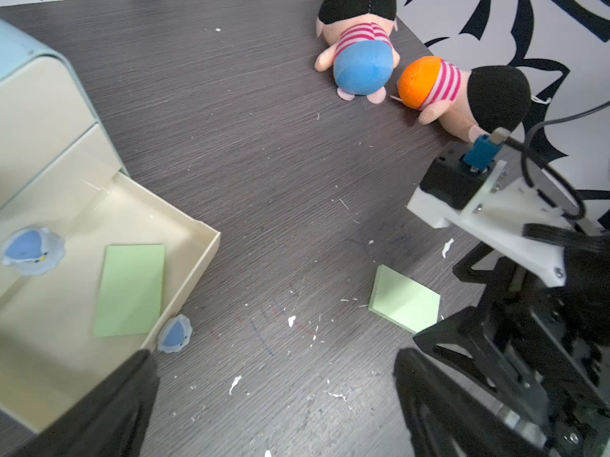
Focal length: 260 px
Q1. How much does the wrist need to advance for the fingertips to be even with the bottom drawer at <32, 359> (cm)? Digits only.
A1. 7.8

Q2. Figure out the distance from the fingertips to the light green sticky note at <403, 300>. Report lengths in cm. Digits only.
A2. 25.5

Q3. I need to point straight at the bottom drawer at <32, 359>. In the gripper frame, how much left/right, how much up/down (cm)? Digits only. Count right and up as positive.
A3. -19.8, -10.4

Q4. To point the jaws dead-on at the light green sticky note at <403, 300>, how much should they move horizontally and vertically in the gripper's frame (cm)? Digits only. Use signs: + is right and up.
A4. 15.3, -12.4

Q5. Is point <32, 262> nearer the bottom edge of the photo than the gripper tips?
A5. no

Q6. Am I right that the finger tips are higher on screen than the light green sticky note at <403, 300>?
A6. no

